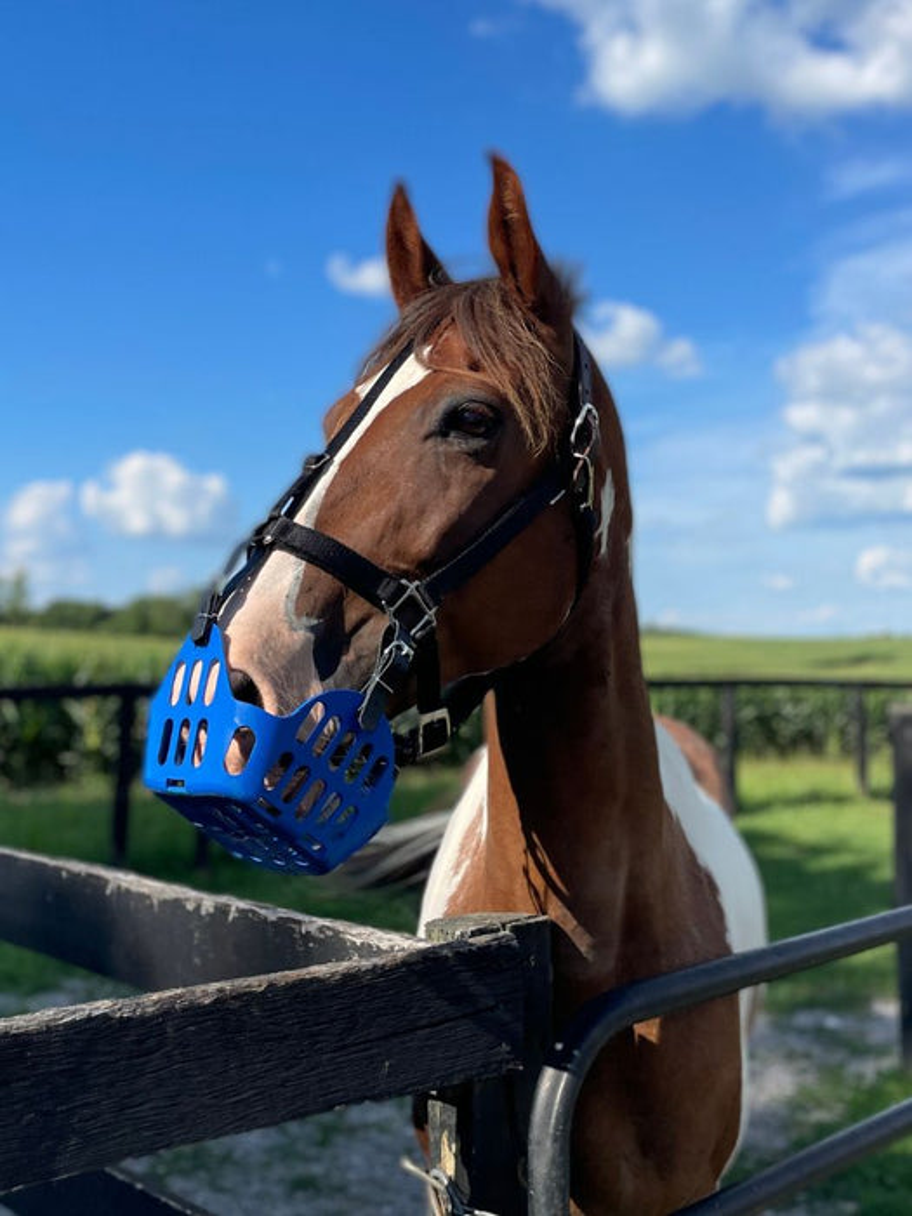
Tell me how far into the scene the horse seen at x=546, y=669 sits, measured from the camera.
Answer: 164 cm
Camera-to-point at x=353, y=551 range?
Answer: 144 cm
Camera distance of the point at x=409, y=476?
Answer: 149 cm
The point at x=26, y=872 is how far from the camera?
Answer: 160 cm
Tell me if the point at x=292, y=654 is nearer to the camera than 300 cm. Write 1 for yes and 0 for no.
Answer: 1
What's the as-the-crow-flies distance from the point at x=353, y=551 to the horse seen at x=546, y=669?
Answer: 28 cm
